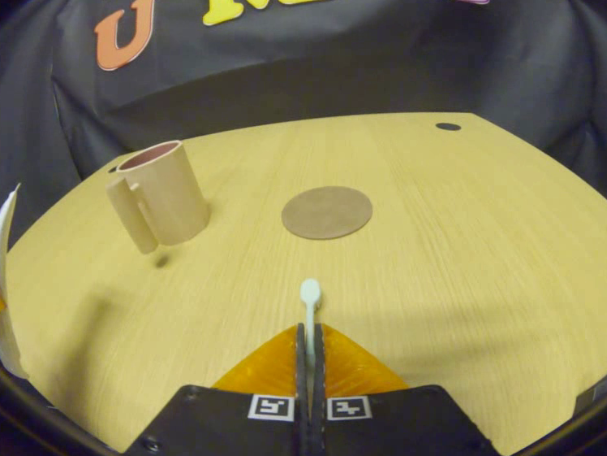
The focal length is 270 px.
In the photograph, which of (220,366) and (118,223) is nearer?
(220,366)

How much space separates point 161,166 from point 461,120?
0.597 metres

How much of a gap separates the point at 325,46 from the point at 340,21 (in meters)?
0.082

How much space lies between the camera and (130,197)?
0.560 feet

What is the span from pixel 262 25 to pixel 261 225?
0.562 meters

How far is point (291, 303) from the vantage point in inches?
6.56

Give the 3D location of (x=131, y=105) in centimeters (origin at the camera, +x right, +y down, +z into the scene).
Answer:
(-55.1, -42.2, 59.7)

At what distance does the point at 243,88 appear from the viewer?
54.4 centimetres

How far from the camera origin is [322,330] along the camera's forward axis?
131 mm

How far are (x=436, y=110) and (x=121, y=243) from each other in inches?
27.07

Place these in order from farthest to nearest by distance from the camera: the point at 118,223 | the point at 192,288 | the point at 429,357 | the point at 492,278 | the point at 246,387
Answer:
1. the point at 118,223
2. the point at 192,288
3. the point at 492,278
4. the point at 429,357
5. the point at 246,387

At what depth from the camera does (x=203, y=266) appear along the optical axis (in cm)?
20.9

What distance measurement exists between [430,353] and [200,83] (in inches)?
28.93

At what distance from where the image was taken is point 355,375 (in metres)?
0.091

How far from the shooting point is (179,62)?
50.6 centimetres

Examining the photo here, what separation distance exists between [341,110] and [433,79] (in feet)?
0.805

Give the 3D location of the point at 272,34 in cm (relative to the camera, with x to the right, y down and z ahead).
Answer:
(-8.0, -50.1, 44.0)

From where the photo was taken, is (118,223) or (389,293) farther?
(118,223)

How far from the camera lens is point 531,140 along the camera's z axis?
449 millimetres

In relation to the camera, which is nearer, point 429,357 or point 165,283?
point 429,357

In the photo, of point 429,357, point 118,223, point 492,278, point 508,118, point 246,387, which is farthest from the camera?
point 508,118

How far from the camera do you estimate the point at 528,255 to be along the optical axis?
0.153 metres

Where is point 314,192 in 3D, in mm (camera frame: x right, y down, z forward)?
(12, -44, 284)
